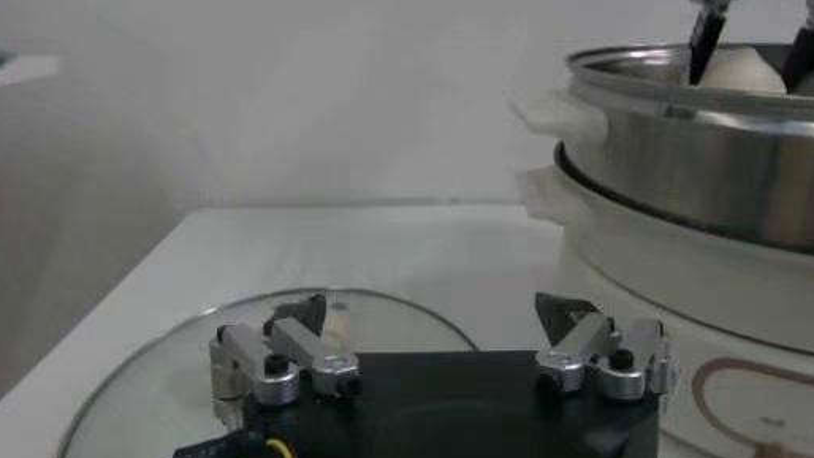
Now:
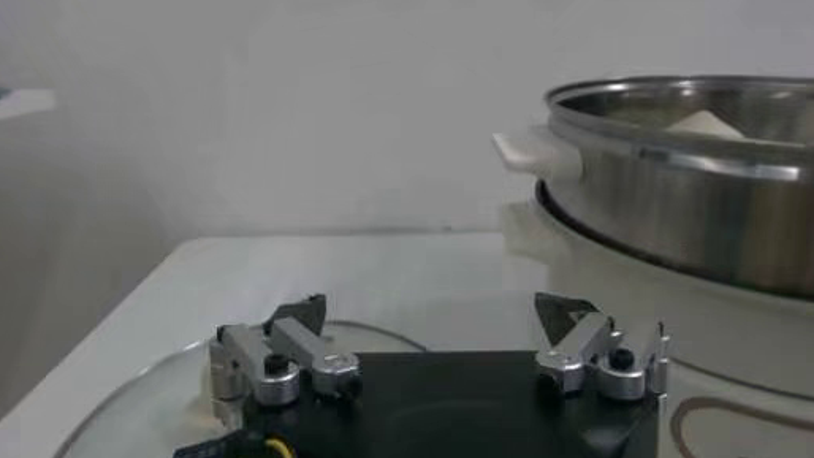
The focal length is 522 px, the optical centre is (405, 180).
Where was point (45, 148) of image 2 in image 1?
[49, 117]
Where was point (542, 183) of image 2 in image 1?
[561, 146]
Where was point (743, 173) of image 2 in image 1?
[772, 130]
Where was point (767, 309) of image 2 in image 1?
[791, 268]
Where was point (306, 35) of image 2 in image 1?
[314, 4]
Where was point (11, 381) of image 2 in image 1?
[18, 351]
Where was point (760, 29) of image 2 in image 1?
[774, 2]
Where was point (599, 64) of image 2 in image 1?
[610, 36]
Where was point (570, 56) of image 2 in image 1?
[582, 27]
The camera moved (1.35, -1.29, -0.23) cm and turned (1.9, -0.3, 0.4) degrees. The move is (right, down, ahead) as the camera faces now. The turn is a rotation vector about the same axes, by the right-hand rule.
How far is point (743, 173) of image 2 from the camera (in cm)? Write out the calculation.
Match in image 1: (772, 130)
Lens distortion: small
With the camera's turn undone = (772, 130) rotated by (-1.9, 0.3, -0.4) degrees = (775, 145)
Disparity in x = 775 - 743 = 32 px
Pixels from centre = 775 - 405 = 370 px
Depth = (focal length * move right - pixels from centre * move ahead) / disparity = (522 * 1.35 - 370 * (-0.23)) / 32 = (704.7 - (-85.1)) / 32 = 789.8 / 32 = 24.7 cm
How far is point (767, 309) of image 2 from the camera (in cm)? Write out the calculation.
Match in image 1: (791, 268)
Lens distortion: small
With the camera's turn undone = (791, 268) rotated by (-1.9, 0.3, -0.4) degrees = (798, 284)
Disparity in x = 798 - 767 = 31 px
Pixels from centre = 798 - 405 = 393 px
Depth = (focal length * move right - pixels from centre * move ahead) / disparity = (522 * 1.35 - 393 * (-0.23)) / 31 = (704.7 - (-90.39)) / 31 = 795.09 / 31 = 25.6 cm
